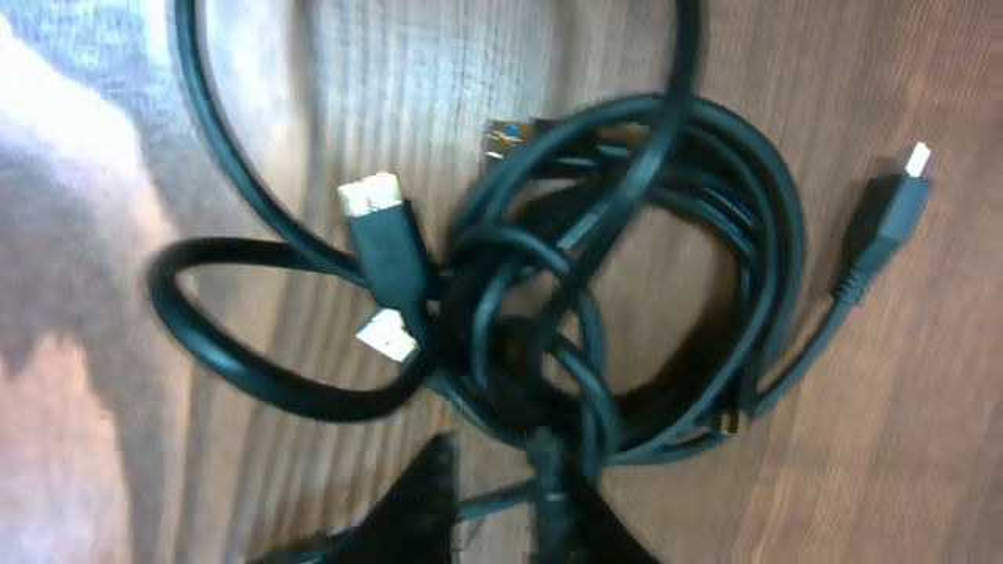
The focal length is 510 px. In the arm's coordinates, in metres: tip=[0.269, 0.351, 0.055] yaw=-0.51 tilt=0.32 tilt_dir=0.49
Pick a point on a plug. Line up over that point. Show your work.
Plug: pixel (894, 202)
Spot straight below the gripper: (476, 394)
Error right in the picture ≈ 0.140 m
Error up in the picture ≈ 0.047 m
Picture right, in the arm's axes = (cos(yaw), sin(yaw)) = (cos(-0.51), sin(-0.51)) = (0.873, -0.488)
Picture up, in the arm's axes = (-sin(yaw), cos(yaw)) = (0.488, 0.873)
Move = error right · picture right + error up · picture up = 0.140 · (0.873, -0.488) + 0.047 · (0.488, 0.873) = (0.145, -0.027) m
New position = tip + move = (0.269, 0.351) + (0.145, -0.027) = (0.414, 0.324) m
Distance to move = √(0.145² + (-0.027)²) = 0.147 m
Lined up to begin with (within 0.02 m)? 0.147 ≥ 0.02, so no
